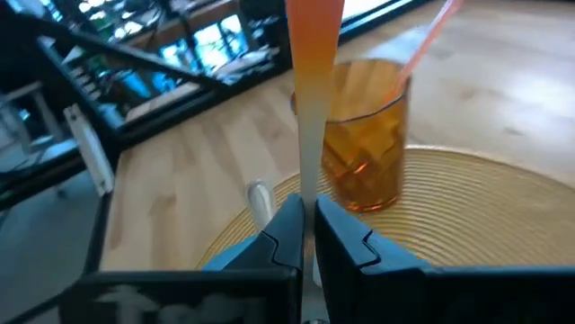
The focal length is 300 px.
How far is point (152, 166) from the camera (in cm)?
44.5
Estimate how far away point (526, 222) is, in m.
0.212
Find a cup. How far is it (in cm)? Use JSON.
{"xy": [364, 139], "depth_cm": 19.8}
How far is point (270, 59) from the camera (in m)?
0.550
